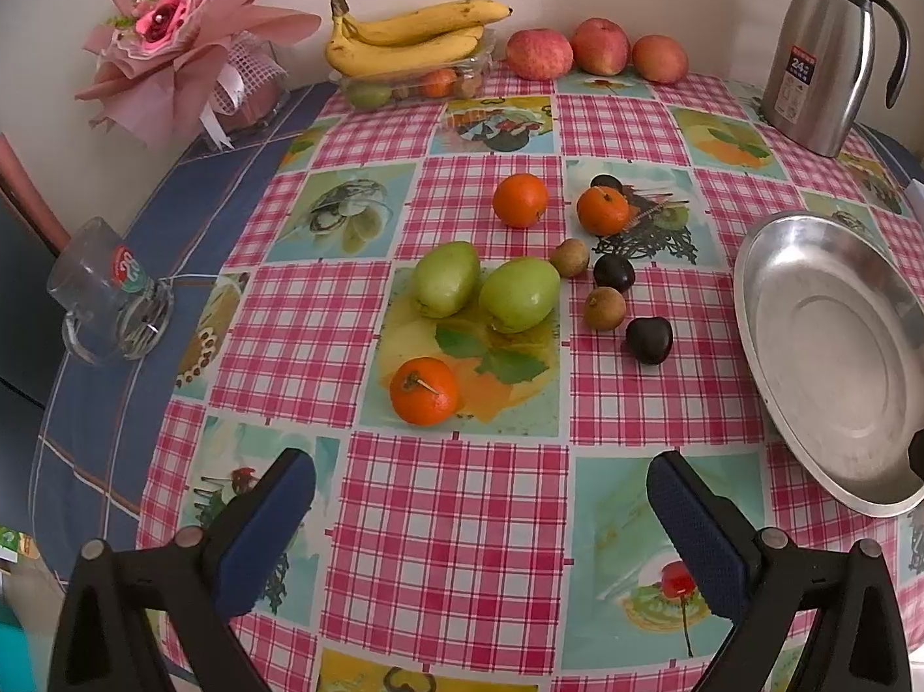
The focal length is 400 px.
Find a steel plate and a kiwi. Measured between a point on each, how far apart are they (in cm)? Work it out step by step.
Steel plate: pixel (816, 291), depth ≈ 23.0 cm
Kiwi: pixel (606, 306), depth ≈ 22.1 cm
Offset across the image ≈ 19.4 cm
Depth offset = 23.0 − 22.1 = 0.9 cm
Total distance = √(offset across the image² + depth offset²) = √(19.4² + 0.9²) = 19.4 cm
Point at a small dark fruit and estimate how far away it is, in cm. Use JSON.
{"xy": [649, 335], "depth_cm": 20.9}
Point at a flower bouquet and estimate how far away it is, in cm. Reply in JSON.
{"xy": [207, 77], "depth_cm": 28.4}
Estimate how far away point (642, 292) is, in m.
0.248
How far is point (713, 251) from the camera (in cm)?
25.8
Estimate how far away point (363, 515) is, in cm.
19.5
